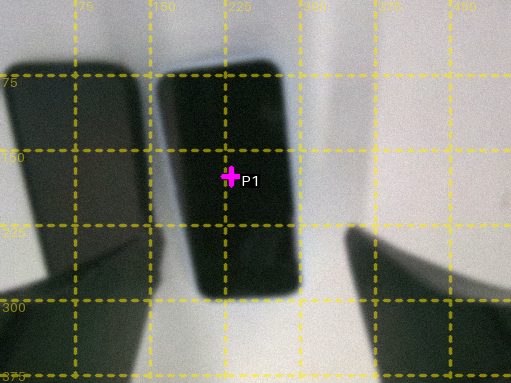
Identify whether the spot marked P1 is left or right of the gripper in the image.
left
